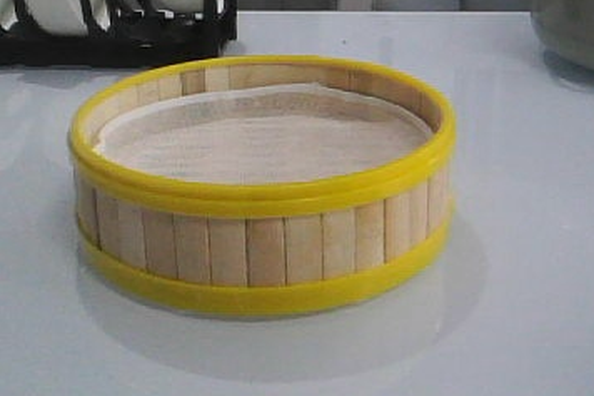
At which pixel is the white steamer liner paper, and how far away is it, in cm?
(257, 134), 54.6 cm
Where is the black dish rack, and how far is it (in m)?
(114, 34), 0.757 m
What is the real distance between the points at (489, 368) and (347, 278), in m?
0.079
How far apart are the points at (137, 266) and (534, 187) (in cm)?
26.7
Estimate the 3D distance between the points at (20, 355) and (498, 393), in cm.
21.8
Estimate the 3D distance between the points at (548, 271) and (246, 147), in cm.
20.0
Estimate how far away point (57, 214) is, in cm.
50.6
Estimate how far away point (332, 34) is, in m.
0.899
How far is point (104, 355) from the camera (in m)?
0.382
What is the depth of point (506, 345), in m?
0.387
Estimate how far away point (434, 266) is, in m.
0.448
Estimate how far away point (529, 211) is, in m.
0.506
